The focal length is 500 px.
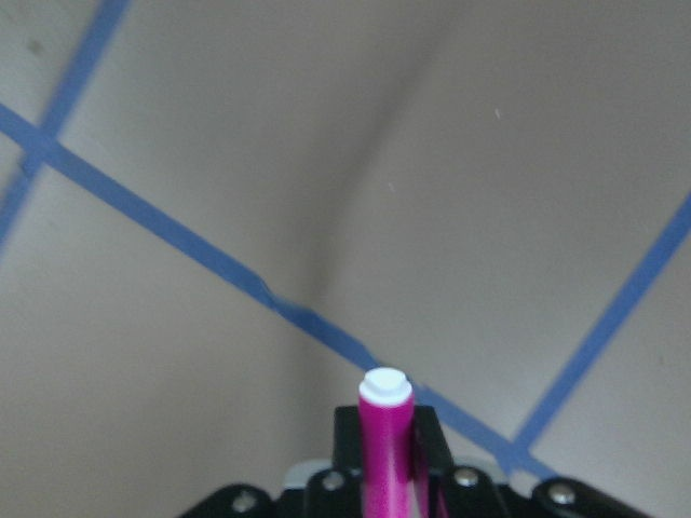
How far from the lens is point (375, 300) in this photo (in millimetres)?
214

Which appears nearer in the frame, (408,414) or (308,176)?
(408,414)

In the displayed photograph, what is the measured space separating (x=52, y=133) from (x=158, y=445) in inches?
5.59

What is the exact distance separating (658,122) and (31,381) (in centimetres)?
28.7

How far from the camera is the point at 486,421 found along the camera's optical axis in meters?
0.223

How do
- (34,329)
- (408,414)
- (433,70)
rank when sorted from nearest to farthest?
1. (408,414)
2. (433,70)
3. (34,329)

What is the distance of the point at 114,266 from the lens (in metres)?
0.213

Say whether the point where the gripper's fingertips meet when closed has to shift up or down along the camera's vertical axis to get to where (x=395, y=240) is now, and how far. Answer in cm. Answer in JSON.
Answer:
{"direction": "up", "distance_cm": 6.6}

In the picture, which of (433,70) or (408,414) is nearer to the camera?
(408,414)

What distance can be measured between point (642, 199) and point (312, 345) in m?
0.150

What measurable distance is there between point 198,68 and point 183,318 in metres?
0.104

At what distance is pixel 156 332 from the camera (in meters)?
0.218

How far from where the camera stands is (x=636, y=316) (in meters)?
0.213

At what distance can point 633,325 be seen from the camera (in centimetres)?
21.4

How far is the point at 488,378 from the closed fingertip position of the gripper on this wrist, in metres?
0.077

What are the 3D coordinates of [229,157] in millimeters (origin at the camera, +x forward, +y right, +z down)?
(204, -48, -41)

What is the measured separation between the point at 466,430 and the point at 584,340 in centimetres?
6.4

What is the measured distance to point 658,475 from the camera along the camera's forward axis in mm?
226

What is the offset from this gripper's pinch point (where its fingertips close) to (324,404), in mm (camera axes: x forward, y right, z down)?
(63, -22, 7)

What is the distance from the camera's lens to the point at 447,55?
0.641 ft

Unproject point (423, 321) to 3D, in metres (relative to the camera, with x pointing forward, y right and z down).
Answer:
(0.215, 0.033, 0.027)

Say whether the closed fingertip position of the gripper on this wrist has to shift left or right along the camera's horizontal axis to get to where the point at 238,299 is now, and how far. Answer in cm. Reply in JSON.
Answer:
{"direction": "left", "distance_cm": 5.9}

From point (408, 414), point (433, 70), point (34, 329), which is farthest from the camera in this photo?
point (34, 329)

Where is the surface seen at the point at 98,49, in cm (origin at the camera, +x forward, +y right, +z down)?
(19.7, -9.8, -8.3)

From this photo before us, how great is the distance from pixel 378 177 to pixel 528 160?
61mm

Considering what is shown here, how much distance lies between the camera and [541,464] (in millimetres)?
226

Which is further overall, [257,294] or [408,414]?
[257,294]
